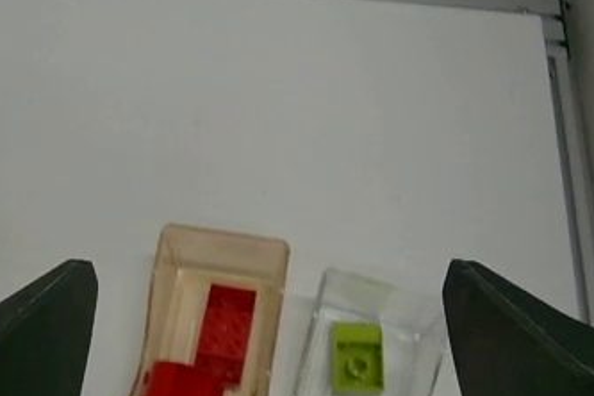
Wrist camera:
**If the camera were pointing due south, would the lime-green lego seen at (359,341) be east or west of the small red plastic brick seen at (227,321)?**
west

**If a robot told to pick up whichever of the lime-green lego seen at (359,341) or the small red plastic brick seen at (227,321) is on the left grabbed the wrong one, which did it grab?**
the lime-green lego

